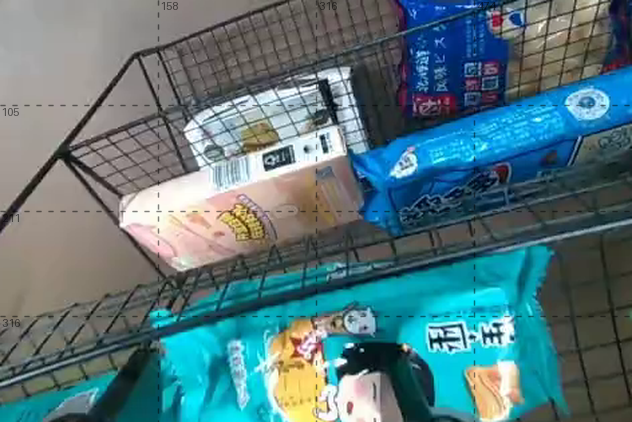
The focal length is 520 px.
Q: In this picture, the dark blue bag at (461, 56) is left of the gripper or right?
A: Right.
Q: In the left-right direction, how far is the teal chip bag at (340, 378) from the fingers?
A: 0.8 inches to the right.
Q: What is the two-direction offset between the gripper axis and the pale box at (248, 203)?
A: 1.0 inches to the left and 0.9 inches up.
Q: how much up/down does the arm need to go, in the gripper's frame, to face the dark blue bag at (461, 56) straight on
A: 5.0 inches up.
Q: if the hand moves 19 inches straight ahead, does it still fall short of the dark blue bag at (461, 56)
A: No.
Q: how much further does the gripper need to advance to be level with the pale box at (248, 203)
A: Approximately 7.2 inches.
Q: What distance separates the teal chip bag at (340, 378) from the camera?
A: Approximately 6.0 inches.
